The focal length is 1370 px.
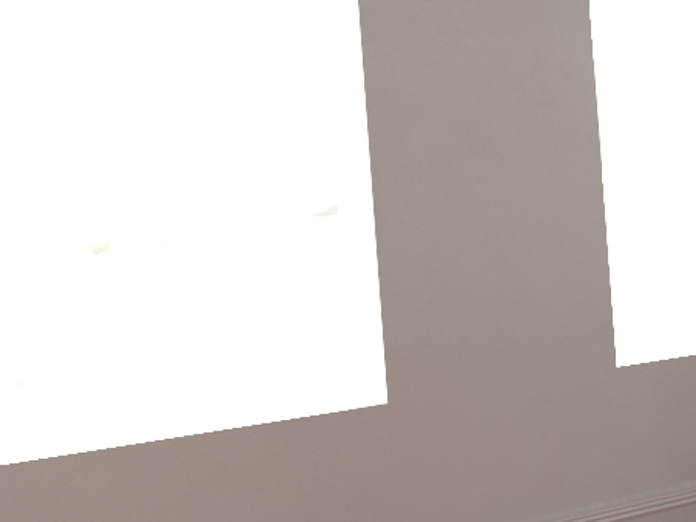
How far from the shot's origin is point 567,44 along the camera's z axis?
20.8ft

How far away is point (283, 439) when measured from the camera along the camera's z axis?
559 centimetres

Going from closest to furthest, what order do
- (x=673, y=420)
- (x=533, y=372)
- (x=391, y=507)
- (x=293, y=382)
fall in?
(x=391, y=507)
(x=533, y=372)
(x=673, y=420)
(x=293, y=382)

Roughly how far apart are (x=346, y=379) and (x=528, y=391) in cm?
1259

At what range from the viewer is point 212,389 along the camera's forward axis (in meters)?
18.8

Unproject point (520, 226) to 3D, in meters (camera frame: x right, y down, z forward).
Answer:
(0.79, -0.16, 6.20)

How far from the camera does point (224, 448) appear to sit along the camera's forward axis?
215 inches

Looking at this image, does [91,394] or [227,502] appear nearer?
[227,502]

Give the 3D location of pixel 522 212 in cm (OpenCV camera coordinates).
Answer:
(80, -22, 620)

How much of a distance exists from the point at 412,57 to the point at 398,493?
187 cm

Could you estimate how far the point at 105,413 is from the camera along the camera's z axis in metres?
17.2

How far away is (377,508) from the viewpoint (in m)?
5.80

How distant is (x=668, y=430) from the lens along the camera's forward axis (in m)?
6.61

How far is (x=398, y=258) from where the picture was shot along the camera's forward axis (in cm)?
587

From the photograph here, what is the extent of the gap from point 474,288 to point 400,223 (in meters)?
0.48

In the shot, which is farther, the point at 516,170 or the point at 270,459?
the point at 516,170

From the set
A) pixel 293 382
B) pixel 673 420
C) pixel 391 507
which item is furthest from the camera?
pixel 293 382

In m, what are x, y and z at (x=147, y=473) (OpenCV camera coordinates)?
(-0.76, 0.80, 5.31)

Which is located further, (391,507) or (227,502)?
(391,507)

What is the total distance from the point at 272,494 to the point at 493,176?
5.63 ft

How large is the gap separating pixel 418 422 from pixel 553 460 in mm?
758

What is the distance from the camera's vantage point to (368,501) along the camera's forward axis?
19.0ft

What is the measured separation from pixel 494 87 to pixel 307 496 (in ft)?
6.52
